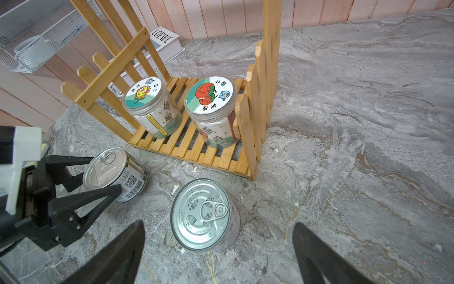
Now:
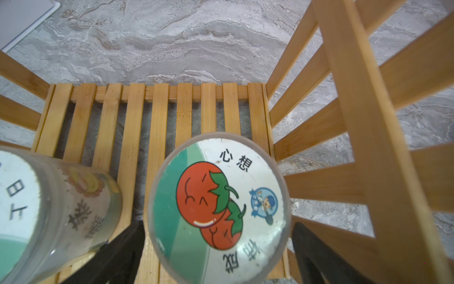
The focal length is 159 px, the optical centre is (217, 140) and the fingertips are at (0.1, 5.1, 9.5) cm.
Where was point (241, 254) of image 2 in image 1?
[209, 106]
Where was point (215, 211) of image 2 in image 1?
[206, 95]
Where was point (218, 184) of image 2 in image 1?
[211, 89]
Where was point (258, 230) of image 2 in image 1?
[218, 101]
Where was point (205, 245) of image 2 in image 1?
[199, 103]
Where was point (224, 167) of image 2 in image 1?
[215, 84]
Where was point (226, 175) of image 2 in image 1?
[215, 86]
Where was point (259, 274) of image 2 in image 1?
[213, 112]
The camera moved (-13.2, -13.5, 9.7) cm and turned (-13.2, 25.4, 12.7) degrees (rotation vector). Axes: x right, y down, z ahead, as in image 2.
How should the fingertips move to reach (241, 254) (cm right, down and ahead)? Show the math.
In image 1: (209, 106)
Lens distortion: small
Corrected for the turn = (209, 106) rotated by (13.2, -25.4, -12.7) degrees = (113, 68)
Disparity in y = 68 − 254 = -186 px
Pixels from centre = 68 − 140 = -72 px
Depth = (focal length × move down − pixels from centre × move ahead) ÷ disparity = (159 × (-13.5) − (-72) × 9.7) ÷ (-186) = (-2146.5 − (-698.4)) ÷ (-186) = -1448.1 ÷ (-186) = 7.8 cm
Right of the camera ≈ 1.2 cm
Down from the camera ≈ 5.3 cm
Offset = (right, down, depth) − fingertips = (1.2, 5.3, 7.8) − (0.1, 5.1, 9.5) = (1.1, 0.2, -1.7) cm
Between the fingers? yes
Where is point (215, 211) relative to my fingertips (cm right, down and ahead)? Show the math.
In image 1: (206, 95)
Lens distortion: small, but non-square pixels can throw off triangulation
Depth by eye ≈ 9.2 cm
Right of the camera ≈ -0.1 cm
Down from the camera ≈ 3.9 cm
Offset = (right, down, depth) − fingertips = (-0.1, 3.9, 9.2) − (0.1, 5.1, 9.5) = (-0.2, -1.2, -0.3) cm
Between the fingers? maybe
